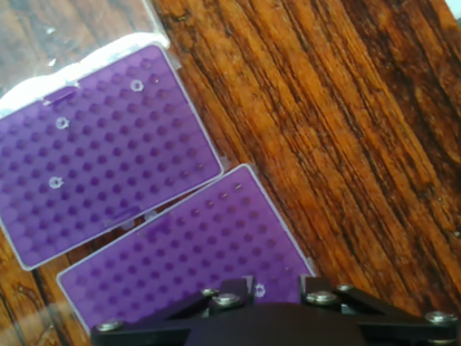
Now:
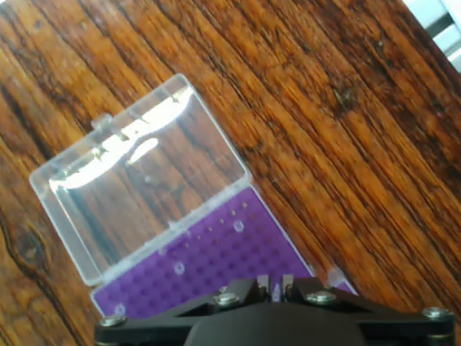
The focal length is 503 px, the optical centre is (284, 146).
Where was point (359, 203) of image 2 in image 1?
[290, 96]
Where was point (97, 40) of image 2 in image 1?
out of view
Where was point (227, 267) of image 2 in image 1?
[118, 131]
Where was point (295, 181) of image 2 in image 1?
[221, 62]
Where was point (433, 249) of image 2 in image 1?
[364, 158]
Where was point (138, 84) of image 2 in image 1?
out of view
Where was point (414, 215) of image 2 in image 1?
[349, 118]
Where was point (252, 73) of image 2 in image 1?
out of view
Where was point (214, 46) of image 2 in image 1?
out of view
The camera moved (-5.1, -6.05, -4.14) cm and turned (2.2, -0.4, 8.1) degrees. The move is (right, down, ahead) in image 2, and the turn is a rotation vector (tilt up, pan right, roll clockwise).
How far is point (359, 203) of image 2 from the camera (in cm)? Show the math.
Same point in image 1: (290, 96)
Lens distortion: small
Corrected for the turn = (290, 96) rotated by (-2.2, 0.4, -8.1) degrees = (288, 115)
Parallax in y = 115 − 203 = -88 px
Pixels from centre = 115 − 146 = -31 px
Depth = (focal length × move down − pixels from centre × move ahead) / parallax = (503 × (-6.05) − (-31) × (-4.14)) / (-88) = (-3043.15 − 128.34) / (-88) = -3171.49 / (-88) = 36.0 cm
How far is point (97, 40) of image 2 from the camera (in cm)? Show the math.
Same point in image 1: out of view, so can't triangulate
Estimated depth ≈ 36.4 cm
